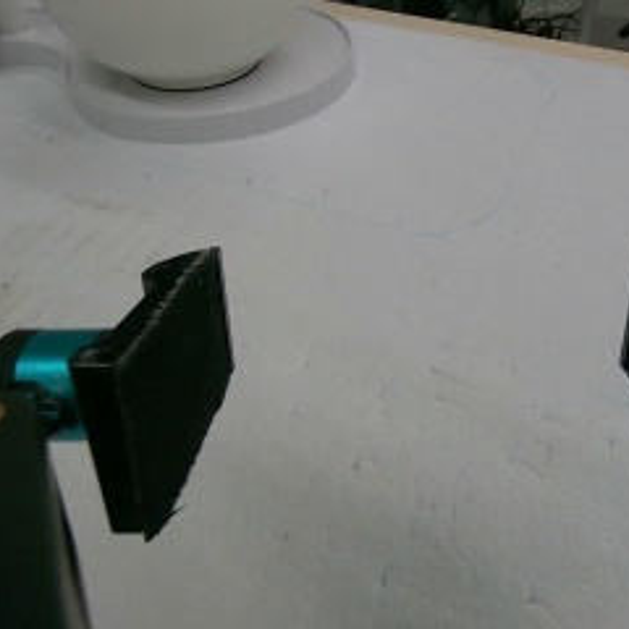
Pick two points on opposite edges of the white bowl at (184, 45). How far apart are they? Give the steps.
True size: about 10.0 cm
Edge pixels: (74, 44), (279, 44)
Apparent size = 279 - 74 = 205 px
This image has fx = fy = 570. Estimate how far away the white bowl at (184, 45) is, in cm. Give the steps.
Depth = focal length * true size / apparent size = 570 * 10.0 / 205 = 27.8 cm
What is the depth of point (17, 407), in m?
0.068
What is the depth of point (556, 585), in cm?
14.4
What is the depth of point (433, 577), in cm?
14.5
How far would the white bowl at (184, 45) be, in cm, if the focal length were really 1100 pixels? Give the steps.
Depth = focal length * true size / apparent size = 1100 * 10.0 / 205 = 53.7 cm
